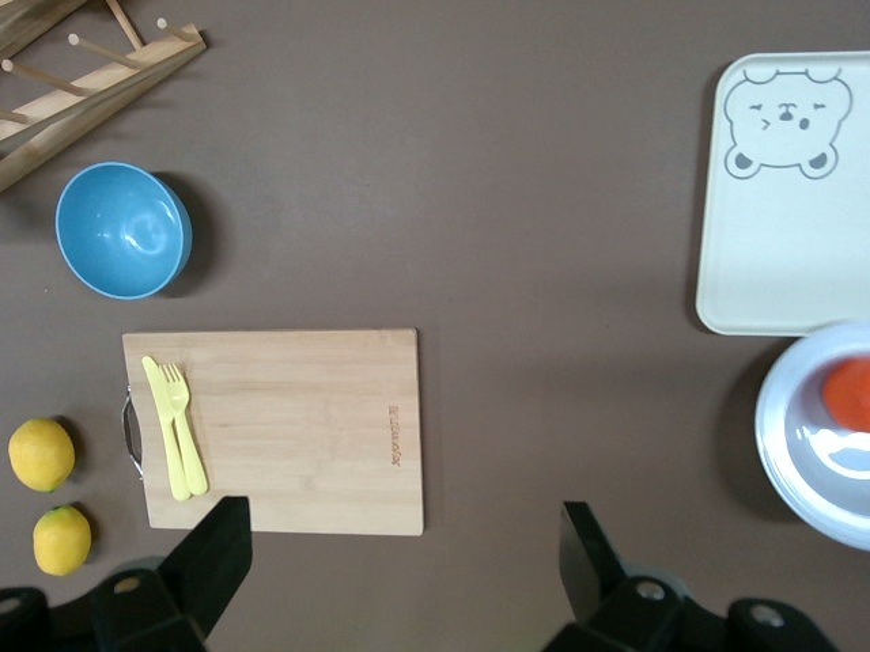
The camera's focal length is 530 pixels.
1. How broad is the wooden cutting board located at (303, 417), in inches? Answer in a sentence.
The true width of the wooden cutting board located at (303, 417) is 12.7 in.
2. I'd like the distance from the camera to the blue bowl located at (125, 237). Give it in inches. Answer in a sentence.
Seen from the camera, the blue bowl located at (125, 237) lies at a depth of 21.9 in.
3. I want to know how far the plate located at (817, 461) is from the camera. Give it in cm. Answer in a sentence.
In this image, the depth of the plate located at (817, 461) is roughly 55.0 cm.
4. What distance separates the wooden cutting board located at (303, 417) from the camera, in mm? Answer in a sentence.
The z-distance from the camera to the wooden cutting board located at (303, 417) is 583 mm.
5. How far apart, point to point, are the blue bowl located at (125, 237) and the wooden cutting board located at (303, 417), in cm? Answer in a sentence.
The 3D distance between the blue bowl located at (125, 237) and the wooden cutting board located at (303, 417) comes to 27.0 cm.
